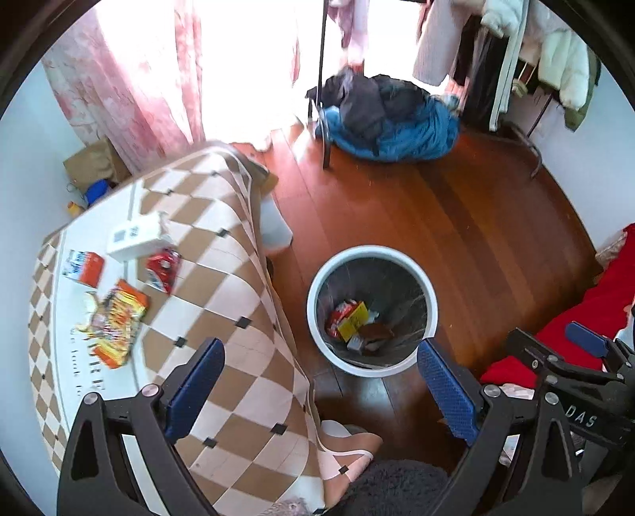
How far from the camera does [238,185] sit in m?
0.40

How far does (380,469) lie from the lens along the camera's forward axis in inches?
9.31

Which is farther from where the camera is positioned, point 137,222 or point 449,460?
point 449,460

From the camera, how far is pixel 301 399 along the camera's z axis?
27.7 cm

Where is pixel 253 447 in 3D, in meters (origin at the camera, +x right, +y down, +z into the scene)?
(-0.068, 0.184, 0.196)

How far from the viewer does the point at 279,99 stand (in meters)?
0.88

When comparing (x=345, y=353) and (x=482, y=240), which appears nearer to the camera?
(x=345, y=353)

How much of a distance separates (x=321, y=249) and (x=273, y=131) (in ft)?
2.28

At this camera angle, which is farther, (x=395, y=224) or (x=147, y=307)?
(x=395, y=224)

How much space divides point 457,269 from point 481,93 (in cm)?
72.6

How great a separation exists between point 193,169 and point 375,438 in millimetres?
527

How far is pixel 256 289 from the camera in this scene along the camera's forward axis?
0.29 m

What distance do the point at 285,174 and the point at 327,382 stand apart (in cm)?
77.0

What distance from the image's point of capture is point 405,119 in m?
0.76

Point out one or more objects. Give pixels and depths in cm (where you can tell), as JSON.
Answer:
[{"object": "flat white box", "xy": [135, 237], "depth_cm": 25.5}, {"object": "small orange-and-white box", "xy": [82, 267]}, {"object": "trash bin", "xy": [431, 294], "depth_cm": 44.1}, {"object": "desk", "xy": [163, 268], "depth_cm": 24.3}, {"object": "orange crinkled snack bag", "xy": [115, 322], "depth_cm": 23.4}, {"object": "flat yellow packet", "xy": [352, 320], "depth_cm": 61.3}]

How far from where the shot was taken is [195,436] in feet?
0.64

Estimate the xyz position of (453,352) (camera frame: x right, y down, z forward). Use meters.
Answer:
(0.422, 0.261, 0.654)

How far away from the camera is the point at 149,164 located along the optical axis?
0.69 meters
